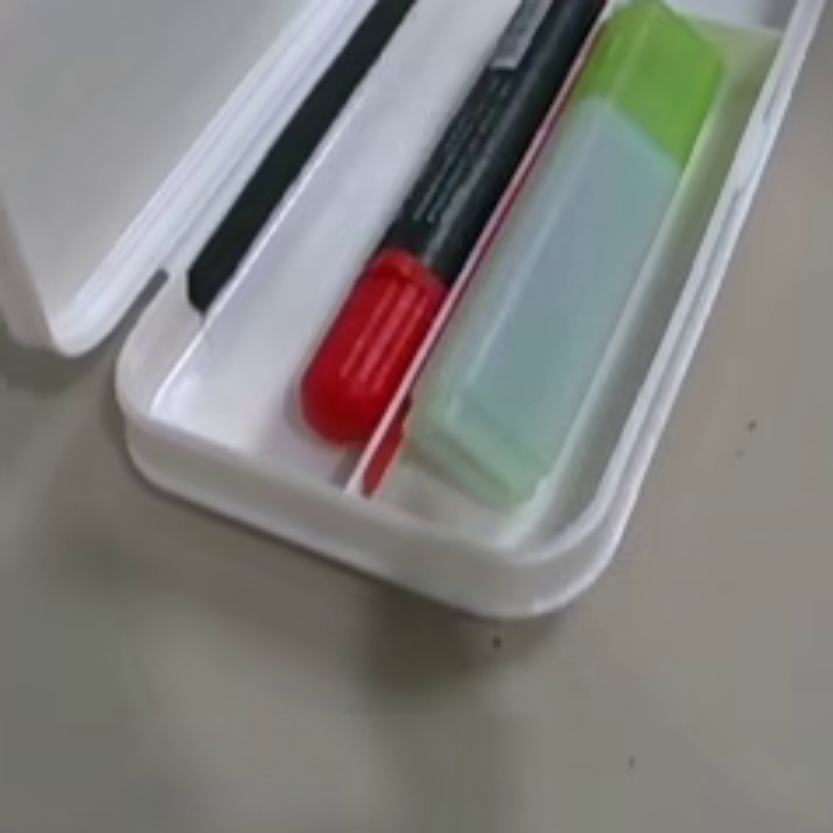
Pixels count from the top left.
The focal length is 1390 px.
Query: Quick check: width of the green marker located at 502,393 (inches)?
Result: approx. 1 inch
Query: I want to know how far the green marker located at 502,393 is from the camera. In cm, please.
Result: approx. 22 centimeters
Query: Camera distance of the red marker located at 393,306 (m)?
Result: approx. 0.24 meters
